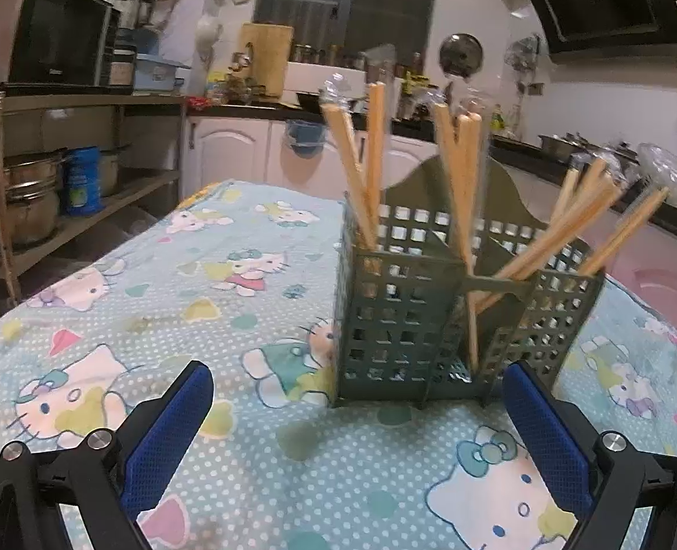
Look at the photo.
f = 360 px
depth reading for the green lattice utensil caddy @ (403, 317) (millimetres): 195
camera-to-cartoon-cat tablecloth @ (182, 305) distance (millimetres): 287
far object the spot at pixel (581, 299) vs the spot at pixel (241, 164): spot at pixel (241, 164)
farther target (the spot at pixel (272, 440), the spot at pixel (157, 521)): spot at pixel (272, 440)
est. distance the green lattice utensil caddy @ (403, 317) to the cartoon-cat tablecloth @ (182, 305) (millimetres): 193
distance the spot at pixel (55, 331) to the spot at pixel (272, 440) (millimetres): 198
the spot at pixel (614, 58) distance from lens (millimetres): 965
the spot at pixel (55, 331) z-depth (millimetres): 216
